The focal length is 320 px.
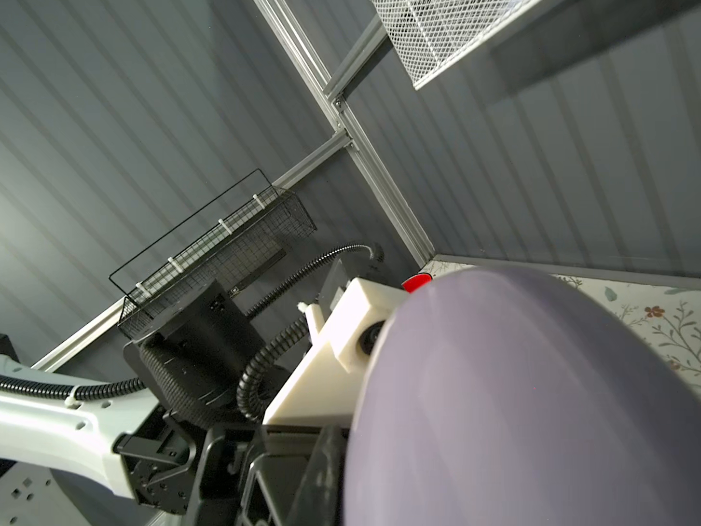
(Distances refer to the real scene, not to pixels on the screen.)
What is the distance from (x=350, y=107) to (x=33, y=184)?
0.644 metres

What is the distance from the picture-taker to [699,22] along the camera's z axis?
0.857 feet

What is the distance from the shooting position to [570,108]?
38.5 cm

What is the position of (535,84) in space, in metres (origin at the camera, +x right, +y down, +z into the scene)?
(0.236, -0.212, 0.400)

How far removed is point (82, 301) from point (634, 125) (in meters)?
0.918

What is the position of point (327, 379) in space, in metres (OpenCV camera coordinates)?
(-0.010, 0.049, 0.148)

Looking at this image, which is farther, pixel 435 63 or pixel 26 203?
pixel 26 203

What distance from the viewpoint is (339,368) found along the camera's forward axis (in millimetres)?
145

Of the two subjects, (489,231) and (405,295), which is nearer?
(405,295)

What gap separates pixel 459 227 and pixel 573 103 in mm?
376

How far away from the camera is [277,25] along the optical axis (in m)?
0.727

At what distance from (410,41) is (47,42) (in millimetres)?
690

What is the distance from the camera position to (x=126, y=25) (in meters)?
0.648

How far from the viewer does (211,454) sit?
0.136 m

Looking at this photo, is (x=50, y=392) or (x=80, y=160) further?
(x=80, y=160)

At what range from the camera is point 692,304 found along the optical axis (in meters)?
0.349

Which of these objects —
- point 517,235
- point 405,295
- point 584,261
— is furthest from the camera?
point 517,235

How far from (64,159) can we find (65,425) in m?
0.590

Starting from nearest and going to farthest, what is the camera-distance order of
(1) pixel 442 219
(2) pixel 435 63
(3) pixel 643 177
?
1. (2) pixel 435 63
2. (3) pixel 643 177
3. (1) pixel 442 219

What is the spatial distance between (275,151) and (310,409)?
0.700 metres

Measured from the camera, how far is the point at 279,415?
156 mm

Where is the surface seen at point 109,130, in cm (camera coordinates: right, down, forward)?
(-47.2, -24.5, 65.1)

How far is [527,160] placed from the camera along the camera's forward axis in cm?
48.1
